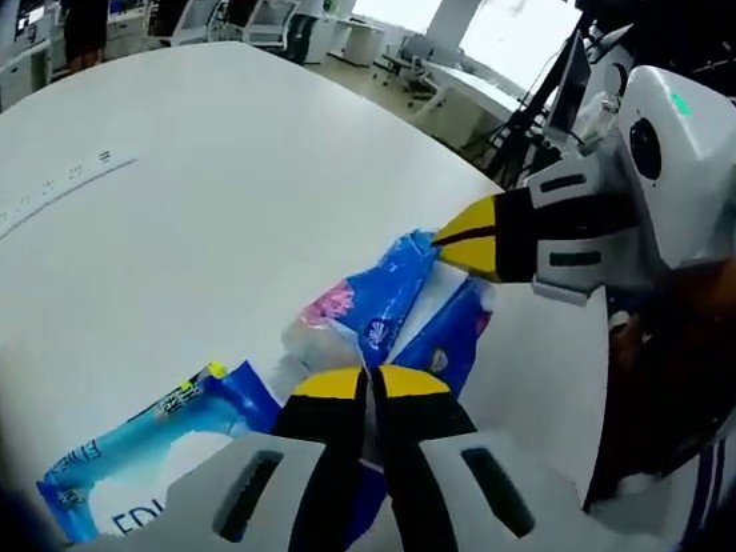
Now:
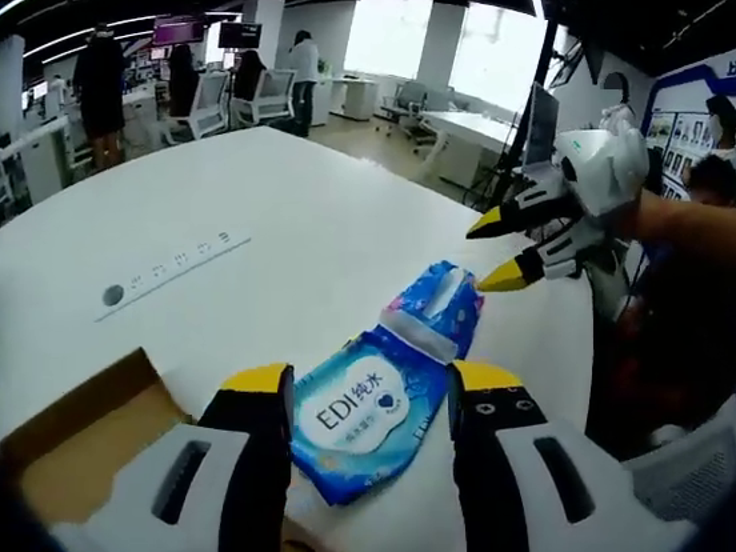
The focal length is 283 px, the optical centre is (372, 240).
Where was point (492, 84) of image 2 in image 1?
[504, 55]
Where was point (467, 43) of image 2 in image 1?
[487, 10]
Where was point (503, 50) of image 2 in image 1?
[523, 24]
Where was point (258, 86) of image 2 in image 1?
[253, 12]
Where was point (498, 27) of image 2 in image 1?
[523, 2]
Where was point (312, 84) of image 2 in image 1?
[314, 20]
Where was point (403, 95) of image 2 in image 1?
[408, 47]
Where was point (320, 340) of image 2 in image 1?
[156, 354]
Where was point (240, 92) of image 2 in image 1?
[234, 18]
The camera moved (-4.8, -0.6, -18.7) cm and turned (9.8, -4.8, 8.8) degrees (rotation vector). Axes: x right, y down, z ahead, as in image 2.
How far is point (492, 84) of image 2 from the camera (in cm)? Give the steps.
Same point in image 1: (504, 55)
Lens distortion: too large to triangulate
Estimated depth ≈ 374.9 cm
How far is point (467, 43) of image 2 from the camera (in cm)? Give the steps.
Same point in image 1: (487, 10)
Lens distortion: too large to triangulate
Estimated depth ≈ 366.7 cm
